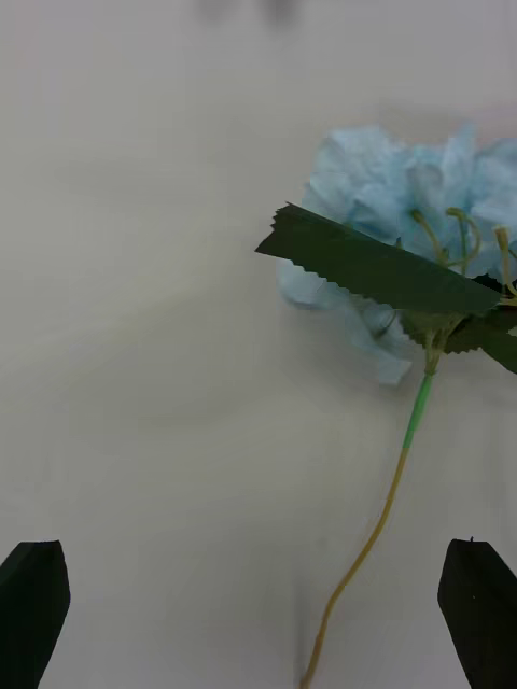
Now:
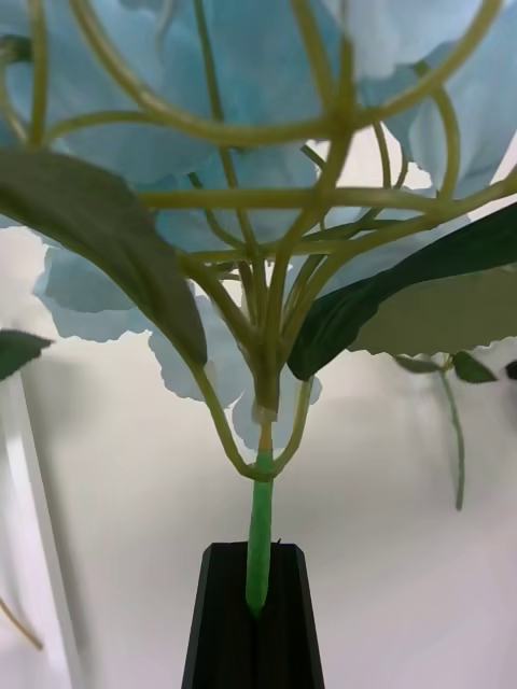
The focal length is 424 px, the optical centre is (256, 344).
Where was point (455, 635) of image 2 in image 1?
out of view
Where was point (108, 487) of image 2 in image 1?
out of view
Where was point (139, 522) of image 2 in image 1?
out of view
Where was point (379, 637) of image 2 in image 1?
out of view
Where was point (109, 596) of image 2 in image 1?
out of view
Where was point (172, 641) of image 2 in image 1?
out of view
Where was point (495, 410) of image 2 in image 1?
out of view
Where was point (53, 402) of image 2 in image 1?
out of view
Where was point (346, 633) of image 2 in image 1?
out of view
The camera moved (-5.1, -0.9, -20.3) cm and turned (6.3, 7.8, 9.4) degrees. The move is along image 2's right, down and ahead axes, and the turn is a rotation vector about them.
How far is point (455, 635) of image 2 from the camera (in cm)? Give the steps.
Match in image 1: out of view, so can't triangulate
Depth: about 45.2 cm
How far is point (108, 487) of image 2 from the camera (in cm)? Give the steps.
Match in image 1: out of view, so can't triangulate
Depth: about 38.7 cm
